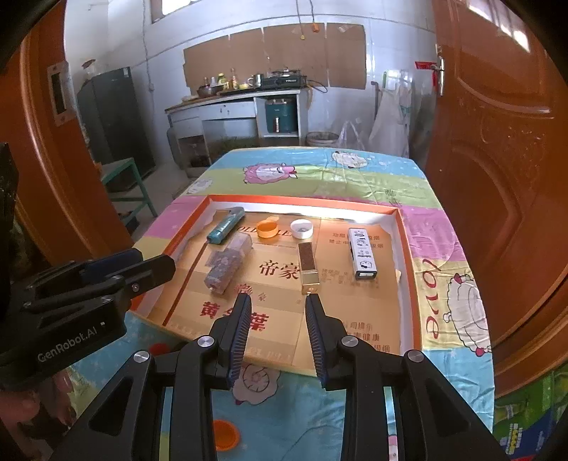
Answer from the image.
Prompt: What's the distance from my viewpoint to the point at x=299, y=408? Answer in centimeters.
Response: 14.6

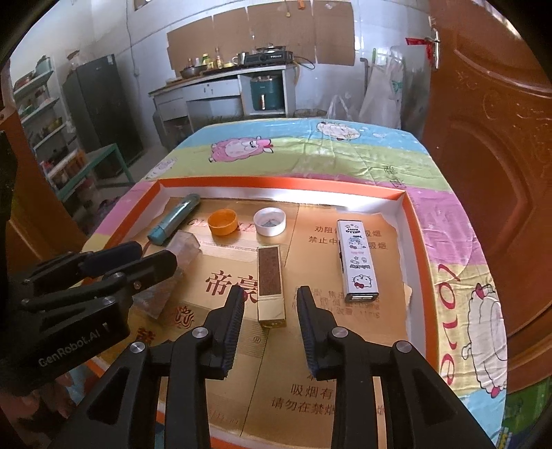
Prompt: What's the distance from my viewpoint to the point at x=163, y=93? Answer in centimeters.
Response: 133.2

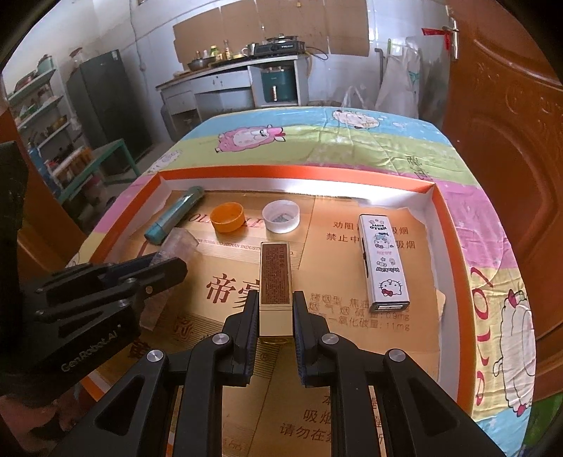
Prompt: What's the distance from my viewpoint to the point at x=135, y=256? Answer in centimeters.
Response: 17.7

